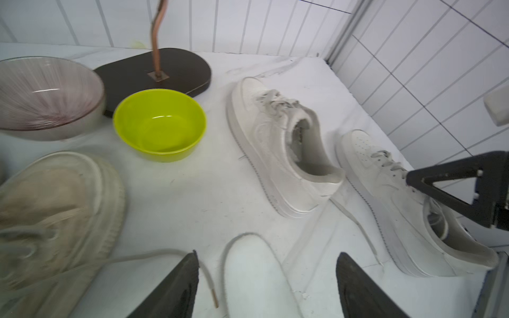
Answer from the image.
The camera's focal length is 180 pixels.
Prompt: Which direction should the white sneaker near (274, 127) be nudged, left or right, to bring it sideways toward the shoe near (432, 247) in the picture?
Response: Right

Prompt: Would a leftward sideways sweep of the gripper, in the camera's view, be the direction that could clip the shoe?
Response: No

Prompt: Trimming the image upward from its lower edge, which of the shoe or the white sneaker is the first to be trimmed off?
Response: The shoe

